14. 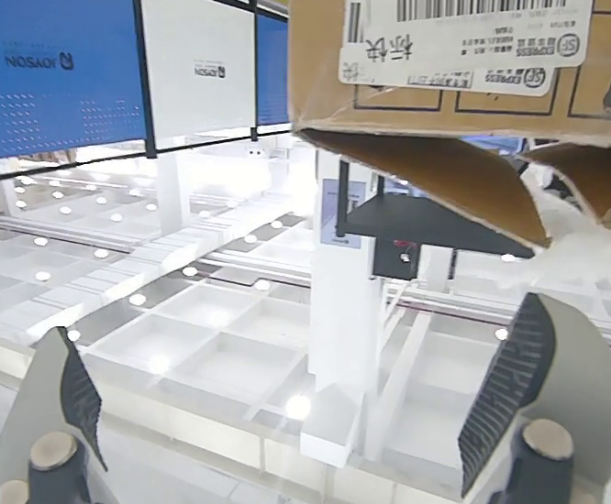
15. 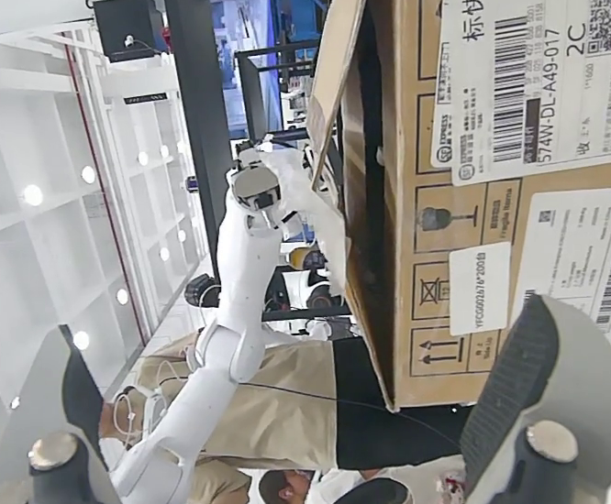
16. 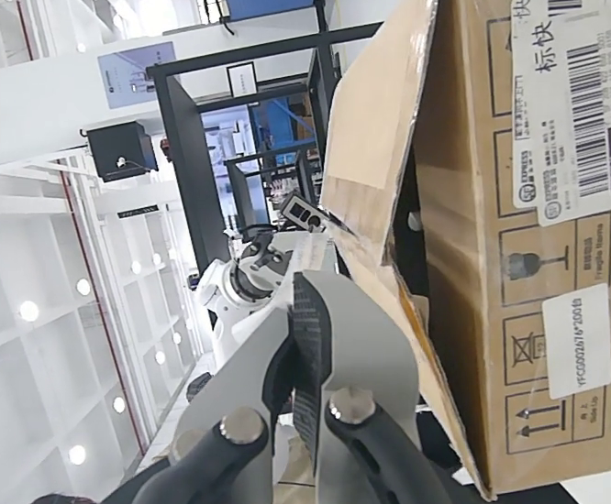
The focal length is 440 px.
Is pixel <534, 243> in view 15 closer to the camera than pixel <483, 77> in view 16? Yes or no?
No.
